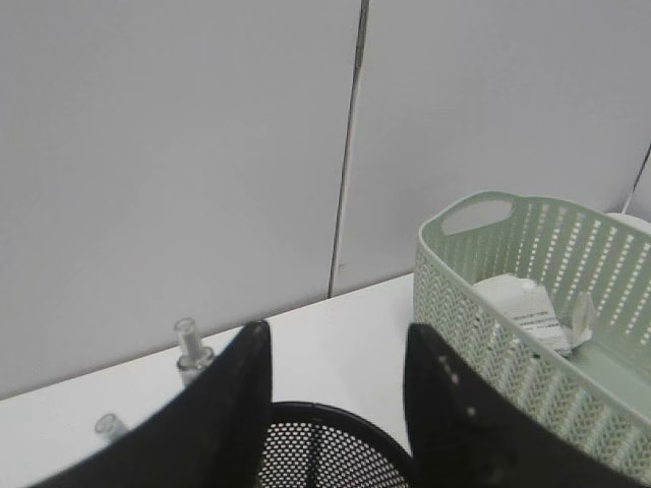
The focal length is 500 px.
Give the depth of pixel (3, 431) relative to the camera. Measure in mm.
249 mm

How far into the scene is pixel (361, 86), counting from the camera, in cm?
30.2 cm

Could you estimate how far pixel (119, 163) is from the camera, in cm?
24.8 cm

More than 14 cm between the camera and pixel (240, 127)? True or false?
True

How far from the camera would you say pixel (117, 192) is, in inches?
10.0 in

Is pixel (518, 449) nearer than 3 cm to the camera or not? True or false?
False

